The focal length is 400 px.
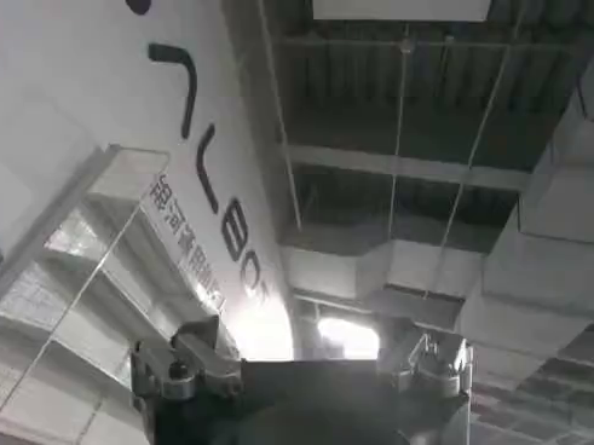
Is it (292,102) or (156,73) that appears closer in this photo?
(156,73)

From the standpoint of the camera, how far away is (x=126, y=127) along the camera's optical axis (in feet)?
7.417

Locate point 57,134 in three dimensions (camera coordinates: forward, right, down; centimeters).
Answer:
(180.4, -111.1, -40.6)

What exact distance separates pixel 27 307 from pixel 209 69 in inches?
83.53

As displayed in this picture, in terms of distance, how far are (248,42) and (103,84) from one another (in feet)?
6.089

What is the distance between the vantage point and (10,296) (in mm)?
1553

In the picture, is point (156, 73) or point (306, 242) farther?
point (306, 242)

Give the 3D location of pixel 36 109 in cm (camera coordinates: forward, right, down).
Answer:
(167.6, -112.4, -48.8)

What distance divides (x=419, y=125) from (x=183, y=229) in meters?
2.820

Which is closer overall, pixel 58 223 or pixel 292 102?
pixel 58 223

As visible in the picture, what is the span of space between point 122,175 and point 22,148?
1.538ft

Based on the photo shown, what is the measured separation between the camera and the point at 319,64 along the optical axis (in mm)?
4573

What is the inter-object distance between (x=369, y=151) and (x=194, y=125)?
6.971ft

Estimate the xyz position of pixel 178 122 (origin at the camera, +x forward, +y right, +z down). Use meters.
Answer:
(2.767, -0.829, -0.694)

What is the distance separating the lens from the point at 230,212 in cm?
396.9

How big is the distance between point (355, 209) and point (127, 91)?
14.793ft

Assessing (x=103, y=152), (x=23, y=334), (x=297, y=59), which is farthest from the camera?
(x=297, y=59)

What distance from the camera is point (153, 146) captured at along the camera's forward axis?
2.542m

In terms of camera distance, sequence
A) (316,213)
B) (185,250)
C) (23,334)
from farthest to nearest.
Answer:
(316,213) > (185,250) > (23,334)

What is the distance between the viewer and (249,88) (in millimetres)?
3797

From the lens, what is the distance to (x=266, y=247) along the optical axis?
5.341 metres

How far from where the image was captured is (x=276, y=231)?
5571 mm

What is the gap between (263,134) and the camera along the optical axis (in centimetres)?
437.3
